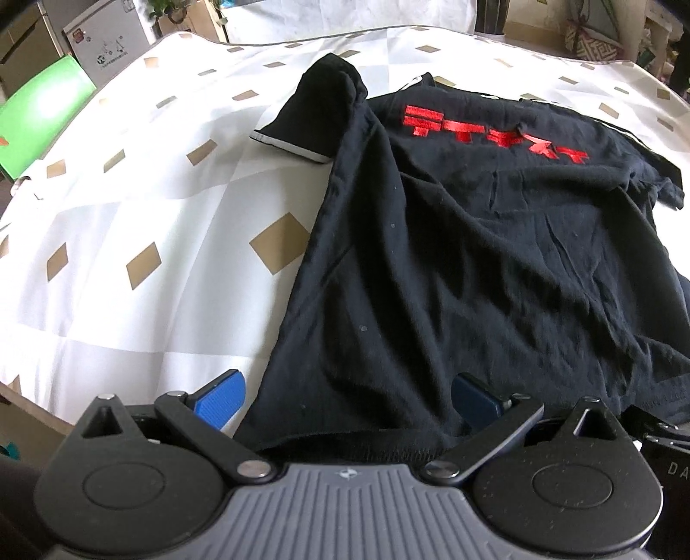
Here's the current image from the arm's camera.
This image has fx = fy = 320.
The black T-shirt at (474, 267) sits 209 mm from the camera.
For point (103, 121) versus the worktop at (142, 181), closer to the camera is the worktop at (142, 181).
The real-world distance between the worktop at (142, 181) and point (364, 104) is approximately 304 mm.
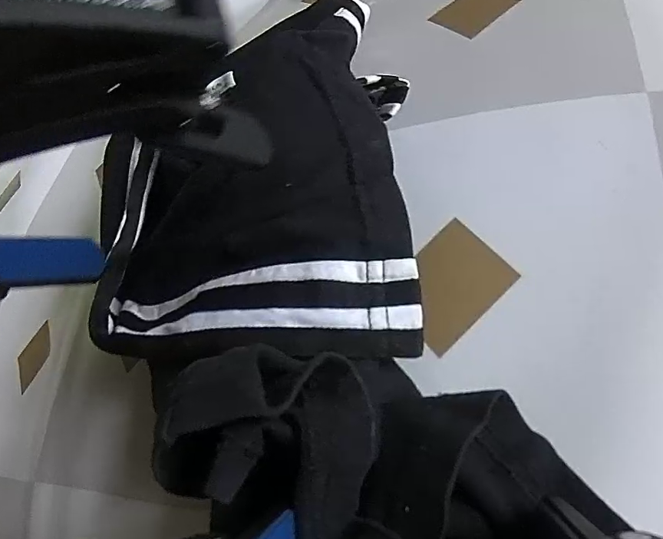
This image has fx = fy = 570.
Point (388, 317) sits 188 mm from the camera.
For point (21, 45) versus point (615, 64), closer to the camera is point (21, 45).
The real-world distance between point (544, 49) and point (615, 64) is approximately 39 mm.
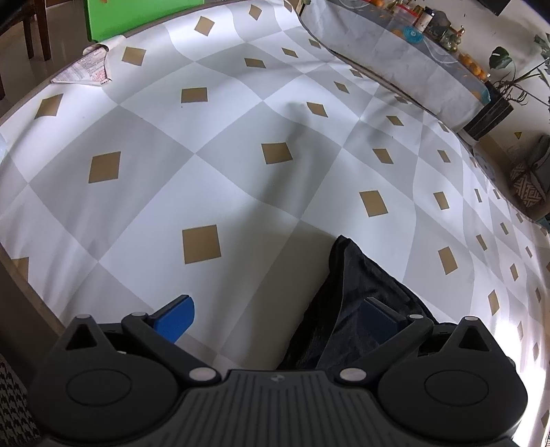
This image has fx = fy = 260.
Point (363, 71) sits 1247 mm from the camera.
For point (133, 238) versus point (356, 190), closer to the camera is point (133, 238).
The real-world distance between point (125, 109) and point (237, 121) is approximately 183 mm.
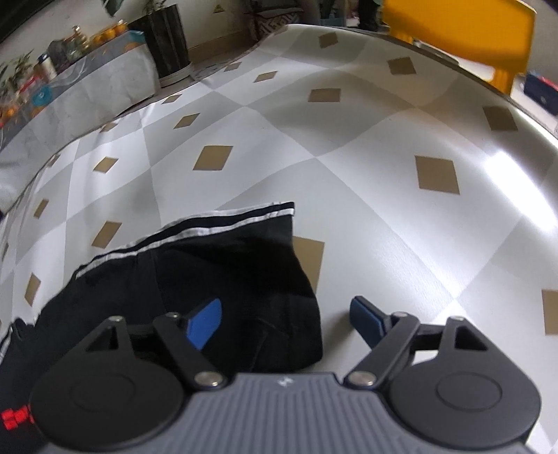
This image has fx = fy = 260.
The dark planter at (167, 42) sits 959 mm from the camera.
For point (439, 187) versus point (294, 334), closer to the camera is point (294, 334).
The real-world distance between point (105, 88) and point (85, 270) is approximately 1261 mm.
